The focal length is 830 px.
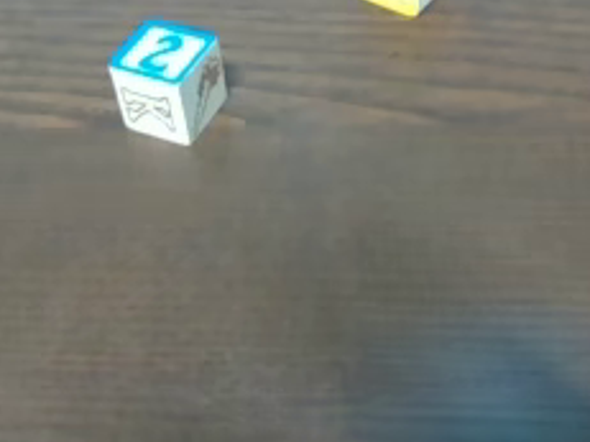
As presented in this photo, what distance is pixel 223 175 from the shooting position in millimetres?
301

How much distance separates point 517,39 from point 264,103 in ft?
0.362

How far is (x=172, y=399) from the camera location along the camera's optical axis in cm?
24.4

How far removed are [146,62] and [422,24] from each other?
0.123 metres

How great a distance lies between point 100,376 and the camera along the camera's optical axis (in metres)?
0.250

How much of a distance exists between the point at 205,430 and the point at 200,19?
191 millimetres

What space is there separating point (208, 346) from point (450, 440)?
0.077m

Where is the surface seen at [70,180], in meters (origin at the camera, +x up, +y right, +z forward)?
(0.015, -0.079, 0.303)

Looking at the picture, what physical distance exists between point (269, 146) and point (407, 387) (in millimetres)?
109

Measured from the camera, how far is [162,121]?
11.98 inches

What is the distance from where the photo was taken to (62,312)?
26.6 centimetres

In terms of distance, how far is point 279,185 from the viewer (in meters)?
0.295

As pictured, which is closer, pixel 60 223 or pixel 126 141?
pixel 60 223

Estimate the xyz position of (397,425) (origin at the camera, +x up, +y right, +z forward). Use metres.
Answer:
(-0.057, 0.029, 0.233)

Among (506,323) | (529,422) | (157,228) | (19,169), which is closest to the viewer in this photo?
(529,422)

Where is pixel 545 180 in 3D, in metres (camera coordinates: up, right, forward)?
(0.015, 0.089, 0.289)

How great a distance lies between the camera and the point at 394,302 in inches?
10.24

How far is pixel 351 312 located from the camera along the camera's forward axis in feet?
0.848

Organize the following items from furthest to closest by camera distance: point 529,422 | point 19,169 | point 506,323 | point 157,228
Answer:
point 19,169
point 157,228
point 506,323
point 529,422

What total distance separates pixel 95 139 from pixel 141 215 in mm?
44

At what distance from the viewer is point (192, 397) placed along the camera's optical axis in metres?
0.244

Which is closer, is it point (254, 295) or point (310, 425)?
point (310, 425)
